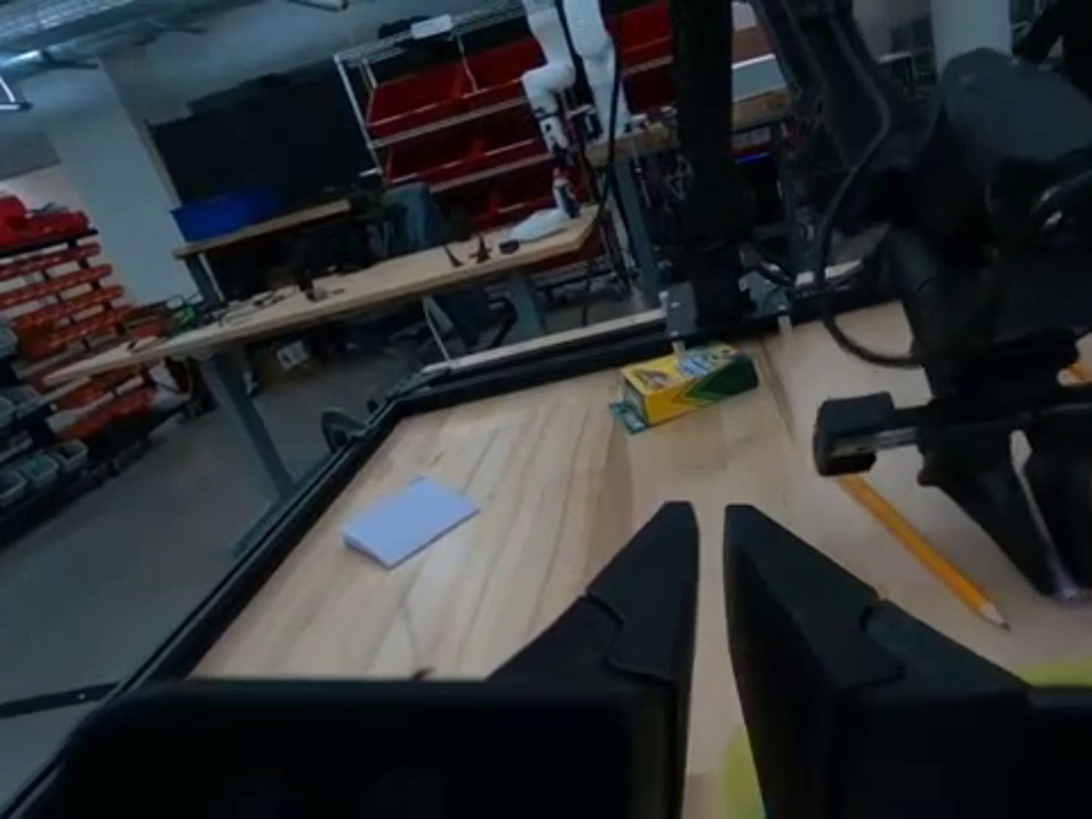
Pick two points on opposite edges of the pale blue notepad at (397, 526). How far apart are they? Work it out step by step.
Actual span ≈ 8.2 cm
Edges: (361, 550), (453, 492)
Span in the image = √((453 − 361)² + (550 − 492)²) = 109 px
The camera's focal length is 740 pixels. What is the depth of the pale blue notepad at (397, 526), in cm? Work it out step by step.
Depth = focal length × actual span ÷ span in the image = 740 × 8.2 ÷ 109 = 55.7 cm
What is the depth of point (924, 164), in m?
0.345
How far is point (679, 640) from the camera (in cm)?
6.7
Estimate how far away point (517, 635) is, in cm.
39.8
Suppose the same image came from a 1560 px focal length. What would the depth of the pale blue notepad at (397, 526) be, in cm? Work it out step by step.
Depth = focal length × actual span ÷ span in the image = 1560 × 8.2 ÷ 109 = 117.4 cm
